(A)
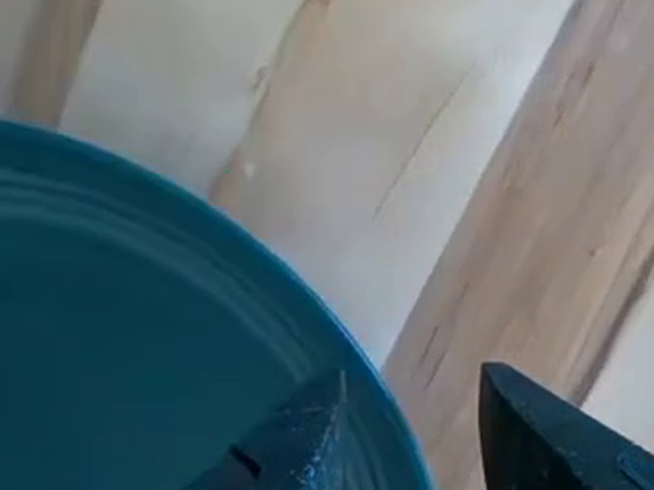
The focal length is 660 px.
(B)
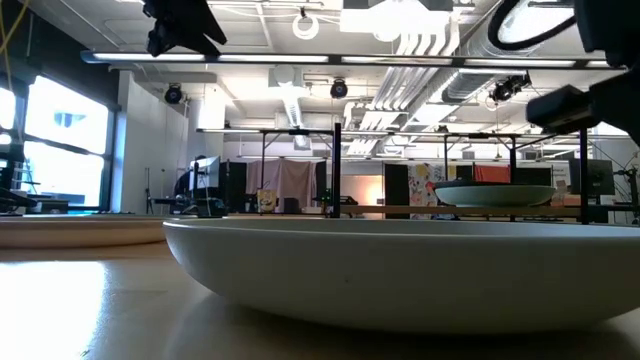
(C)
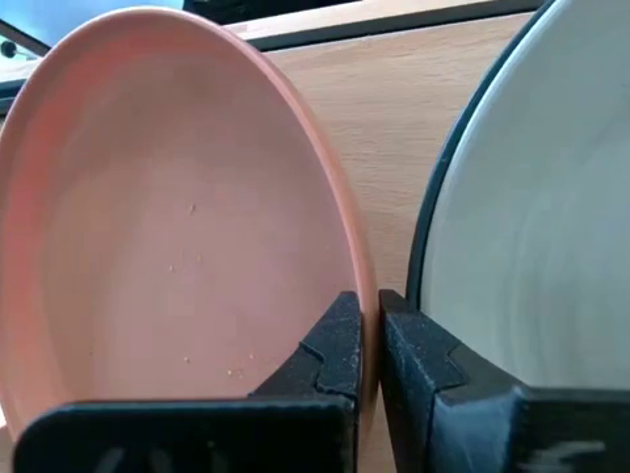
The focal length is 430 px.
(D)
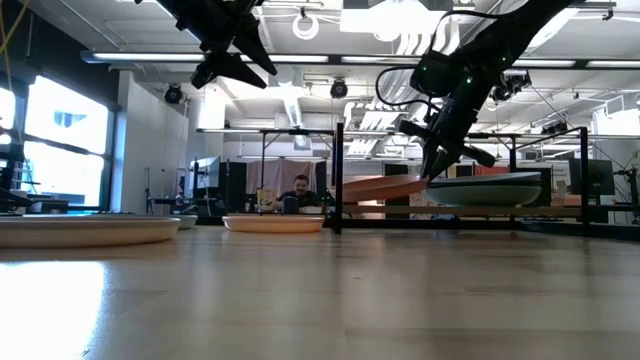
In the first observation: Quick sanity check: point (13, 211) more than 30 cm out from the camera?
No

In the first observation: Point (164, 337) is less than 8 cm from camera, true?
No

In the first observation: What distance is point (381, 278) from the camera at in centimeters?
About 15.0 cm.

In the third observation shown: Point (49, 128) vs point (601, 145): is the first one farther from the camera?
Yes

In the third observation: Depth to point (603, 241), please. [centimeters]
Roughly 10.0 cm from the viewpoint.

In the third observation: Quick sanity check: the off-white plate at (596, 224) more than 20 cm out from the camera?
No

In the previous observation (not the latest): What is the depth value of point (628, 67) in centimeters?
It's about 9.2 cm away.

